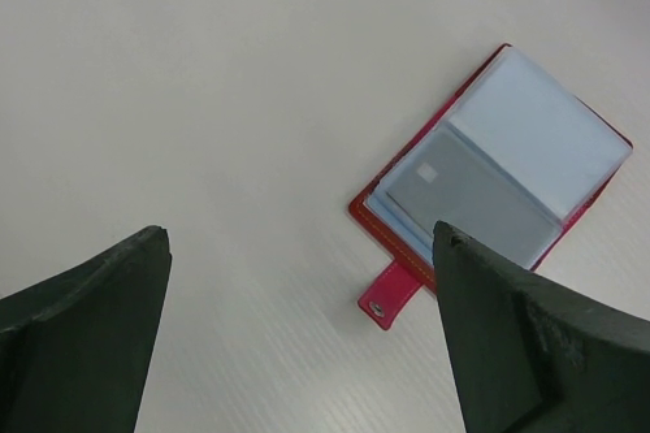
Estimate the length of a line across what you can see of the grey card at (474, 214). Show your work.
True span ~ 9.1 cm
Edge pixels: (408, 157), (531, 263)
Apparent span = sqrt((531 - 408)**2 + (263 - 157)**2) = 162 px
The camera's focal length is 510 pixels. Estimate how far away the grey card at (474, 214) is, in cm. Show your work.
Distance from the camera = focal length * true span / apparent span = 510 * 9.1 / 162 = 28.6 cm
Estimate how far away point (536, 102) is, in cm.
30.9
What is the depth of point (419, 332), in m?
0.285
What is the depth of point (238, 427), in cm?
27.0
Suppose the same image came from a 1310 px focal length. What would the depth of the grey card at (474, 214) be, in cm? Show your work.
Distance from the camera = focal length * true span / apparent span = 1310 * 9.1 / 162 = 73.6 cm
